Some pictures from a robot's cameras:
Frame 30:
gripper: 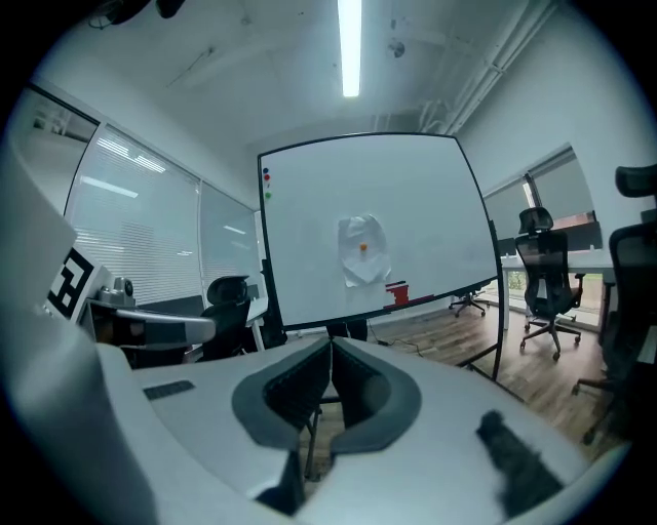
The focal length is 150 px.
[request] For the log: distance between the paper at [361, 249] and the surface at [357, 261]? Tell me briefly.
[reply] It's about 0.06 meters.
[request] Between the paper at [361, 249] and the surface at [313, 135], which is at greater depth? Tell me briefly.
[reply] The surface at [313, 135] is more distant.
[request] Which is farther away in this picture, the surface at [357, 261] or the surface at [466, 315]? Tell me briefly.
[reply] The surface at [466, 315] is further.
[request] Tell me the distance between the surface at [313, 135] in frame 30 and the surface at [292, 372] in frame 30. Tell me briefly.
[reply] I get 3.58 meters.
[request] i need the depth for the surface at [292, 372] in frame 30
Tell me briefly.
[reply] About 0.06 meters.
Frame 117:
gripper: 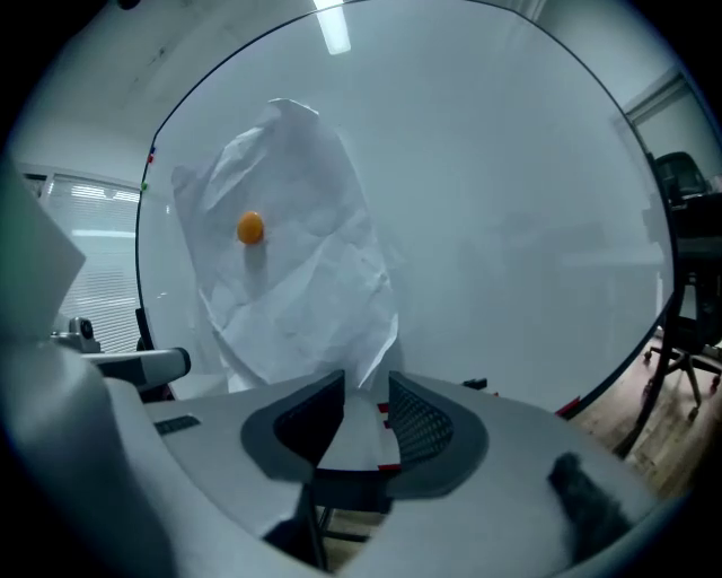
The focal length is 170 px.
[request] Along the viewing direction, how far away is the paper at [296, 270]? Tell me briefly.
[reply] The camera is 0.13 meters from the paper at [296, 270].
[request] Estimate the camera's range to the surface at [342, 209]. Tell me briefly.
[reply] 0.12 meters, roughly.
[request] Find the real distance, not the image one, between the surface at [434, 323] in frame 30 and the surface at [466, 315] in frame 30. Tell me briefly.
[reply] About 0.56 meters.
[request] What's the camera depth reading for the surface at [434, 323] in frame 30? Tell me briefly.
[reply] 1.98 meters.
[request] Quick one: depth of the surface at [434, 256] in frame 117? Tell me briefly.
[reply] That's 0.11 meters.
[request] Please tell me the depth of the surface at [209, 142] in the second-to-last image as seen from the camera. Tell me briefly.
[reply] Roughly 1.63 meters.
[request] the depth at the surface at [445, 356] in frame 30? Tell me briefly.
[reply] The depth is 1.20 meters.
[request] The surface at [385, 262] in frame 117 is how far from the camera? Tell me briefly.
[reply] Maybe 0.12 meters.
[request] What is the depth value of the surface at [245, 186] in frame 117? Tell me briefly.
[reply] I'd estimate 0.13 meters.
